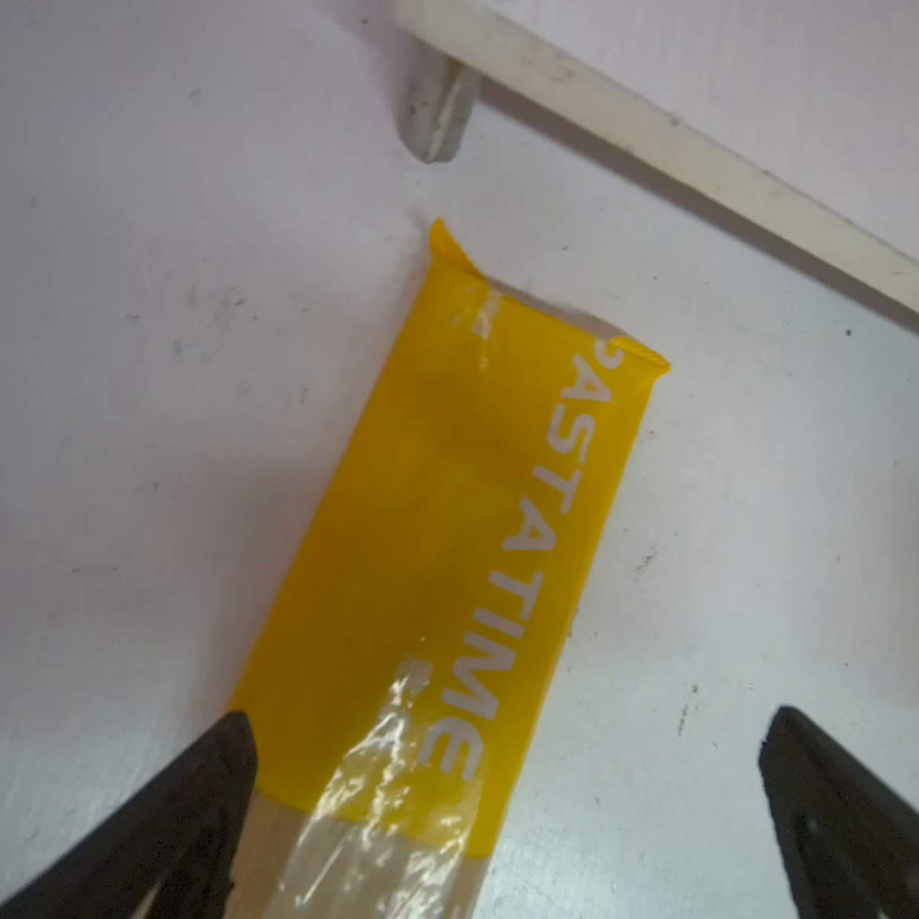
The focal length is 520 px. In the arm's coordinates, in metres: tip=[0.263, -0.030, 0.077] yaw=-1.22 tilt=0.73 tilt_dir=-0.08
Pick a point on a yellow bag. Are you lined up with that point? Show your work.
Yellow bag: at (405, 655)
Spot straight below the gripper: (445, 692)
Error right in the image ≈ -0.010 m
Error up in the image ≈ 0.009 m
Image right, in the arm's axes = (cos(yaw), sin(yaw)) = (cos(-1.22), sin(-1.22)) = (0.344, -0.939)
Image up, in the arm's axes = (-sin(yaw), cos(yaw)) = (0.939, 0.344)
Move = error right * image right + error up * image up = -0.010 * (0.344, -0.939) + 0.009 * (0.939, 0.344) = (0.005, 0.012) m
Target = tip + move = (0.263, -0.030) + (0.005, 0.012) = (0.268, -0.018) m
Length of the move = sqrt(0.005^2 + 0.012^2) = 0.013 m
Lined up (within 0.02 m)? 0.013 < 0.02, so yes
